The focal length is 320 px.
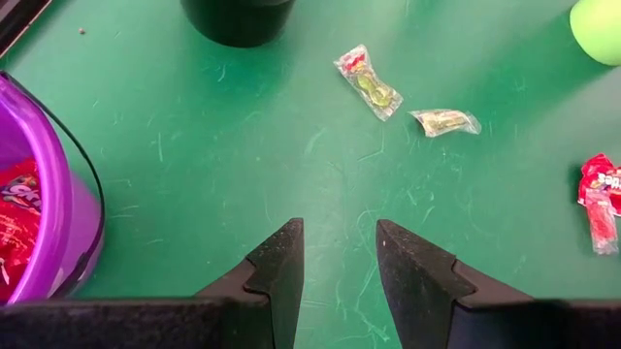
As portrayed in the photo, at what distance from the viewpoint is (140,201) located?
0.263 m

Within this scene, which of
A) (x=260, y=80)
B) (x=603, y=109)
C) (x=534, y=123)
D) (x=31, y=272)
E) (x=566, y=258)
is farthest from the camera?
(x=603, y=109)

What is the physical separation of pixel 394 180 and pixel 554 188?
209 millimetres

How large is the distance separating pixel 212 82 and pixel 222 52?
35 millimetres

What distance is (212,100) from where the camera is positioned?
0.974ft

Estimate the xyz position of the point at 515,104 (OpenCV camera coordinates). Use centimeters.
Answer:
(25.0, -9.1, 38.4)

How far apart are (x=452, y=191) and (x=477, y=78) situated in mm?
152

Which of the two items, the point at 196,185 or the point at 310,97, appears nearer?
the point at 196,185

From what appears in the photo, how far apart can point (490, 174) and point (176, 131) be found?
0.333 meters

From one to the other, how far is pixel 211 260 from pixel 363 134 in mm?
190

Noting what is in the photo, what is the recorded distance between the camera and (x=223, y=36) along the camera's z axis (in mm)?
298

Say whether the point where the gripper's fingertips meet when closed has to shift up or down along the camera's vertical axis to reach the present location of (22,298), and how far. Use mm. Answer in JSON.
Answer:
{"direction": "down", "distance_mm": 28}

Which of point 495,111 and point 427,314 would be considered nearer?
point 427,314

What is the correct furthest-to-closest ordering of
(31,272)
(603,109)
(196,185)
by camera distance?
(603,109), (196,185), (31,272)

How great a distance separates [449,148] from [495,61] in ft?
0.479

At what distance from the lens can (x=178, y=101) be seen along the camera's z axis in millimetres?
289

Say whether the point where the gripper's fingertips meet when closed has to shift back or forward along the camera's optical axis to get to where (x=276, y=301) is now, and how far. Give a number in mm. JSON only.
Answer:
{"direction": "back", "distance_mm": 48}

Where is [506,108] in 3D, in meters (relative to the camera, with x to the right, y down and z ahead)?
(0.236, -0.085, 0.379)

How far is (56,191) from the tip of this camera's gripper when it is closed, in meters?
0.125

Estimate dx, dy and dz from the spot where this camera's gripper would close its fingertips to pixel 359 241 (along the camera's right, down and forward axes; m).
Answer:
(0.034, 0.042, 0.189)

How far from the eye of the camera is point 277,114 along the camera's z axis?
30.9 cm

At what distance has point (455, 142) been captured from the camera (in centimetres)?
35.0

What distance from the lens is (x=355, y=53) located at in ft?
1.122

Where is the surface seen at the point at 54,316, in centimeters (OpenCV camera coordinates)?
(-2.9, 1.6, 3.5)

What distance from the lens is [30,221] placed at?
214mm

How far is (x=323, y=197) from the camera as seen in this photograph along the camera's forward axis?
301 mm

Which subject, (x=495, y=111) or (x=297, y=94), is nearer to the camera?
(x=297, y=94)
